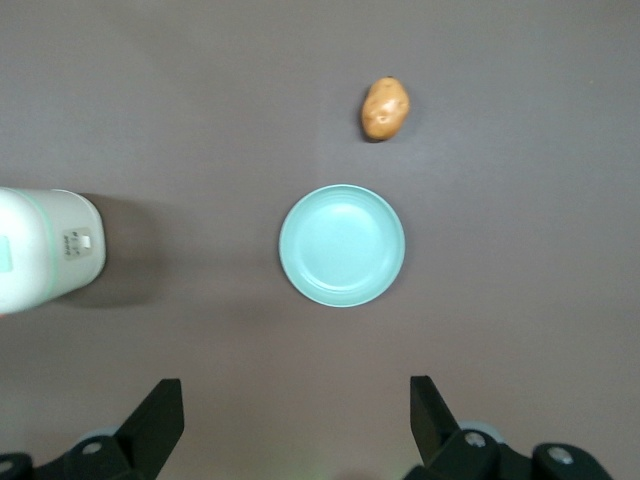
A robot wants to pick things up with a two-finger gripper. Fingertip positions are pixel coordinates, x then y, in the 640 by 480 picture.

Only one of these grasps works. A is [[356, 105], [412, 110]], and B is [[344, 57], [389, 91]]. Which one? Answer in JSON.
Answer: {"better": "A", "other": "finger_hits_object"}

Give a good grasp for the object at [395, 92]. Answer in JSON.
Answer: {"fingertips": [[359, 98], [408, 123]]}

